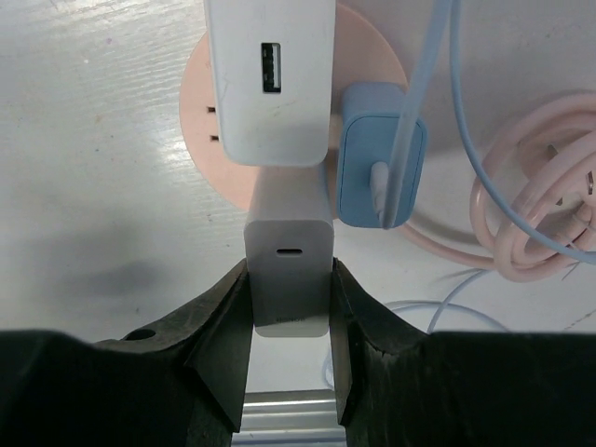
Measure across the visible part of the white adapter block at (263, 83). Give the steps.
Real span ≈ 3.2 cm
Edges: (214, 83), (331, 83)
Apparent span = 331 - 214 = 117 px
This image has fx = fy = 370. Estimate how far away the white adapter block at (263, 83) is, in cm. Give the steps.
Depth = focal length · real span / apparent span = 370 · 3.2 / 117 = 10.1 cm
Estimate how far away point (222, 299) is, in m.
0.099
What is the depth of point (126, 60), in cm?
17.5
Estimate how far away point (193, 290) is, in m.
0.255
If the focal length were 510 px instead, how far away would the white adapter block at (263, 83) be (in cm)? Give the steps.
Depth = focal length · real span / apparent span = 510 · 3.2 / 117 = 13.9 cm
